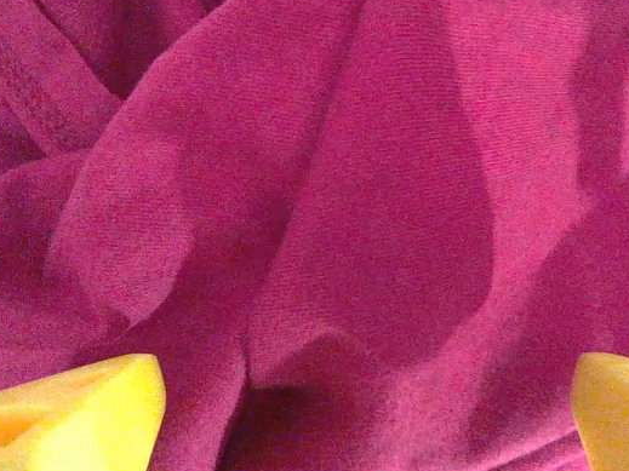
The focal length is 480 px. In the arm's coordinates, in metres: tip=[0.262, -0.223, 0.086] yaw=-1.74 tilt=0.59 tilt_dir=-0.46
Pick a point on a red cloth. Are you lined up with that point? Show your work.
Red cloth: pixel (366, 168)
Going straight down, the gripper lands at: (361, 370)
Error right in the image ≈ 0.001 m
Error up in the image ≈ 0.043 m
Image right, in the arm's axes = (cos(yaw), sin(yaw)) = (cos(-1.74), sin(-1.74)) = (-0.168, -0.986)
Image up, in the arm's axes = (-sin(yaw), cos(yaw)) = (0.986, -0.168)
Move = error right × image right + error up × image up = 0.001 × (-0.168, -0.986) + 0.043 × (0.986, -0.168) = (0.042, -0.008) m
Target = tip + move = (0.262, -0.223) + (0.042, -0.008) = (0.304, -0.231) m
Distance to move = √(0.042² + (-0.008)²) = 0.043 m
Lined up (within 0.02 m)? 0.043 ≥ 0.02, so no
